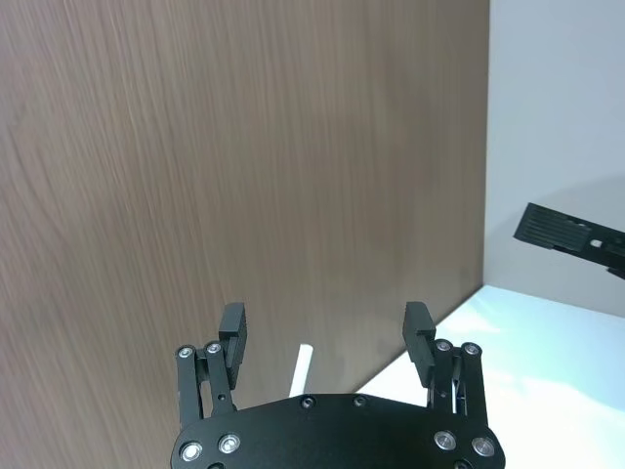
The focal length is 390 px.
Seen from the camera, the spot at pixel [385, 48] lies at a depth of 17.9 inches.
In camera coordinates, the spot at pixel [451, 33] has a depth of 21.7 inches.
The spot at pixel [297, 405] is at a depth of 5.3 inches.
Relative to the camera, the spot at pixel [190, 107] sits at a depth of 12.0 inches.
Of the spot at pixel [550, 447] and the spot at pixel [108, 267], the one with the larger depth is the spot at pixel [550, 447].
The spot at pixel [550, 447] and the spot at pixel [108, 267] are 18.6 inches apart.
